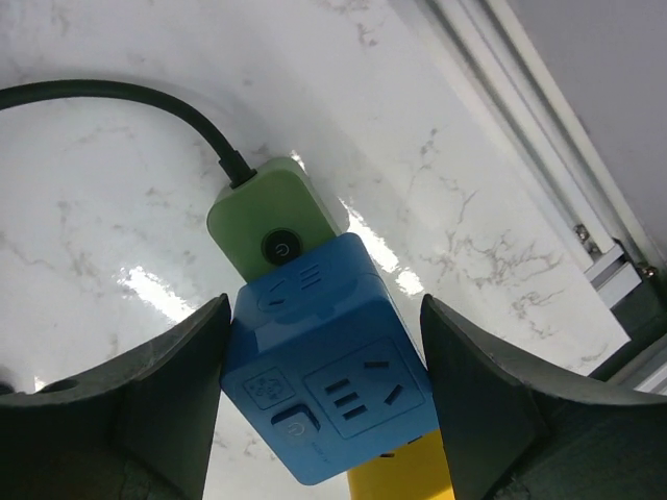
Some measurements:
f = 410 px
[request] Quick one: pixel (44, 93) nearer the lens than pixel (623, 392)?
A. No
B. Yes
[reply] A
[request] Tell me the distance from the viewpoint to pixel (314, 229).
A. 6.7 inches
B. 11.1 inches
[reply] A
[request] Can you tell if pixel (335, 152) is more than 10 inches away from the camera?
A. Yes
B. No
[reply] B
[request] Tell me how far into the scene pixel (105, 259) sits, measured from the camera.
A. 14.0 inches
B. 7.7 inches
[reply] B
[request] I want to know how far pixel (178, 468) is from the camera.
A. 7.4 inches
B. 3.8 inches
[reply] B
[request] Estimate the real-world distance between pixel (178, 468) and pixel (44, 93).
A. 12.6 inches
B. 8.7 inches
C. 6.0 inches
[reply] C
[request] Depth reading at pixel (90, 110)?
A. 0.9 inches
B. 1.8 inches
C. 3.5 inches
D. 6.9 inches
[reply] D
